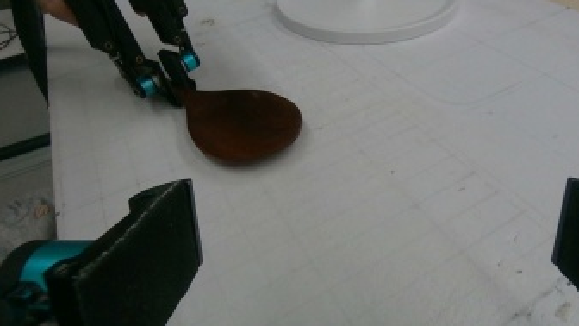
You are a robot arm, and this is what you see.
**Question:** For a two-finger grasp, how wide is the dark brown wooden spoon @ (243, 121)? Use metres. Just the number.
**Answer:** 0.085

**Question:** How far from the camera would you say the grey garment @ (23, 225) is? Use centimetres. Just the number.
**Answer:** 33.4

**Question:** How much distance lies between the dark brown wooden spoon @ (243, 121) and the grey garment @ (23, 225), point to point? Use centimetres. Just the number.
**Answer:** 23.6

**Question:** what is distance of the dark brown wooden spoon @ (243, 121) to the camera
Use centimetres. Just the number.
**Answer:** 27.6

